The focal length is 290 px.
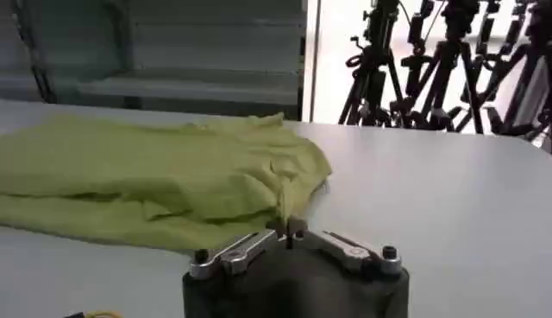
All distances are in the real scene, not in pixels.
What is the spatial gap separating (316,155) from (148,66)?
1.33m

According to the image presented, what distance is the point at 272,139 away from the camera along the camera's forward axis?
1.505 ft

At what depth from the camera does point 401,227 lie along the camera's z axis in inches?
10.69

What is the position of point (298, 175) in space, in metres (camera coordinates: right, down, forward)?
(0.023, 0.013, 0.344)

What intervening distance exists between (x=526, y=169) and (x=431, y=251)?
25.3cm

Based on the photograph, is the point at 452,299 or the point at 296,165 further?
the point at 296,165

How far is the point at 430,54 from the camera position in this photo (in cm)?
113.9

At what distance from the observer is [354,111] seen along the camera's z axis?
1055mm

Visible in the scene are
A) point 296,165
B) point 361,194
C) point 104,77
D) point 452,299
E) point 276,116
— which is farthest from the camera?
point 104,77

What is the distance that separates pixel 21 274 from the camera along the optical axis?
0.21 meters

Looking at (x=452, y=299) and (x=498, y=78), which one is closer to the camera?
(x=452, y=299)

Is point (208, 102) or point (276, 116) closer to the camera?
point (276, 116)

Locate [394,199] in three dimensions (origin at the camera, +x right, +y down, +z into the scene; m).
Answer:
(0.127, 0.038, 0.314)

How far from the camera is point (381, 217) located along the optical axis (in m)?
0.28

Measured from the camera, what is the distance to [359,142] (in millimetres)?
457

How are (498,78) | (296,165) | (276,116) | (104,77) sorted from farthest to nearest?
(104,77)
(498,78)
(276,116)
(296,165)

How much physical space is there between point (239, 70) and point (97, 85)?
23.63 inches

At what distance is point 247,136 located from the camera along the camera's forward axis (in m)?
0.47

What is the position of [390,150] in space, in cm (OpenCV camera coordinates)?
(16.6, -2.1, 42.8)

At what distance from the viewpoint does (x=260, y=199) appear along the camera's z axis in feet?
0.88

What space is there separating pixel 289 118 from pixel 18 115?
39.20 inches

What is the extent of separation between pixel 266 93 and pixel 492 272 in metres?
0.89

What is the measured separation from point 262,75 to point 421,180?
1.04m
